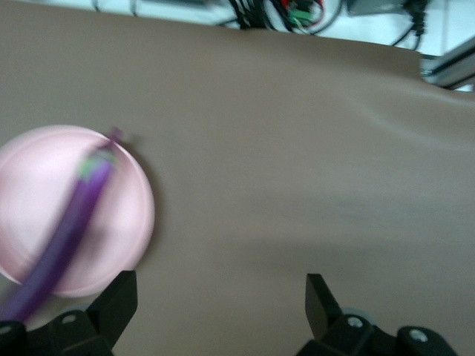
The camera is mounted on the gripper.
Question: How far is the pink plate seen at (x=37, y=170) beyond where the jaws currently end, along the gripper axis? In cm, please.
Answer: 19.4 centimetres

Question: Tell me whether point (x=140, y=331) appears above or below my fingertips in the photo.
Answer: below

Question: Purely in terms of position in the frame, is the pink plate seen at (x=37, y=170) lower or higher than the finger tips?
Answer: higher

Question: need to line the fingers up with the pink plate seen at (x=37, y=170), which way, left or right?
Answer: left

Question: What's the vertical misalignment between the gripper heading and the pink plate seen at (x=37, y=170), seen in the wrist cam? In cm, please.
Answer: up 5.9 centimetres

